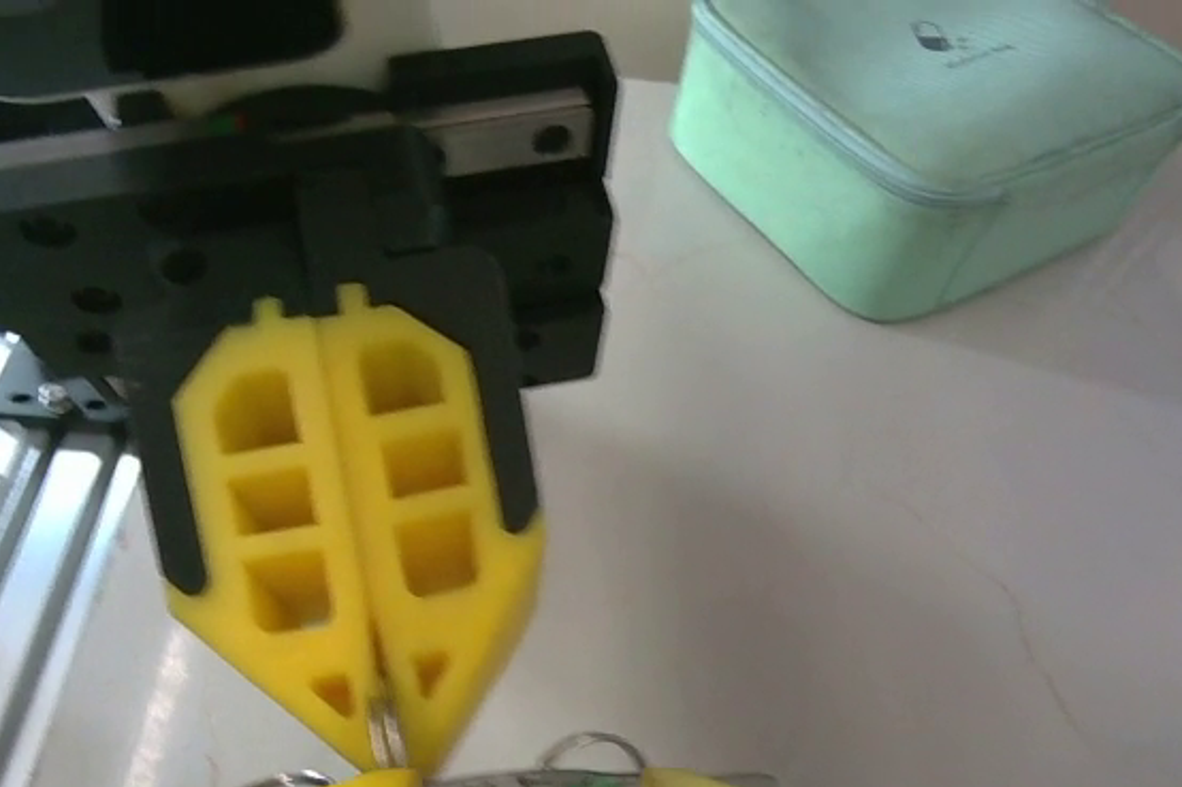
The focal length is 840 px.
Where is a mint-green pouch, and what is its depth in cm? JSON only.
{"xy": [920, 148], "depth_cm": 42.1}
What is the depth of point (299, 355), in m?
0.111
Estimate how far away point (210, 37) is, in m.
0.096
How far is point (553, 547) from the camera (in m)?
0.381
